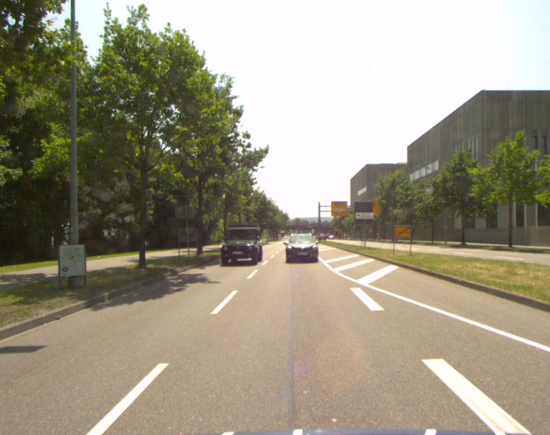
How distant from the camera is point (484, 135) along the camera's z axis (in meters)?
54.0

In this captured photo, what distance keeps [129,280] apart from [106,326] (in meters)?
5.98

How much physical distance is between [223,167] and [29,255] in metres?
16.2

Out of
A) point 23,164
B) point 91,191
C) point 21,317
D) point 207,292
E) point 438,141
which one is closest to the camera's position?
point 21,317

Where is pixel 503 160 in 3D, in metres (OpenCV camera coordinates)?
(20.47, -5.06, 33.99)

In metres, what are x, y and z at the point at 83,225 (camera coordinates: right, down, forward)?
(-16.02, 0.76, 34.38)

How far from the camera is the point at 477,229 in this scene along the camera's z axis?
55582mm

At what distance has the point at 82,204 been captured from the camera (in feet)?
96.8

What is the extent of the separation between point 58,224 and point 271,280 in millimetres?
20407

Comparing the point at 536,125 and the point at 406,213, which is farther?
the point at 406,213

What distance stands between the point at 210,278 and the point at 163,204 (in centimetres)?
2765

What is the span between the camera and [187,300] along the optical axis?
33.4 ft

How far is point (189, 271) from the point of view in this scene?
17.3 metres

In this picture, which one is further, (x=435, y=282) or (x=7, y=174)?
(x=7, y=174)

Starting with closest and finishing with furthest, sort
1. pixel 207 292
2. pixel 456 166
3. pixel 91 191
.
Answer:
1. pixel 207 292
2. pixel 91 191
3. pixel 456 166

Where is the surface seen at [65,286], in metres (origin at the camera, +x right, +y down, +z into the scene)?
(-6.40, 2.13, 12.44)

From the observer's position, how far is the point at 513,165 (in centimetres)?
3271

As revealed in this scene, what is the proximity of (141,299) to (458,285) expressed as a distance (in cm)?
847

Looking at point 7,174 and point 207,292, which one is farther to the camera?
point 7,174

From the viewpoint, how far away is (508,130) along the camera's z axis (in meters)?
53.8

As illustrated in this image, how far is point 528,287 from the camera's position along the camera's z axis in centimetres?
924

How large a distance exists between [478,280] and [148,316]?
8599 mm

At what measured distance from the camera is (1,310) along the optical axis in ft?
29.3
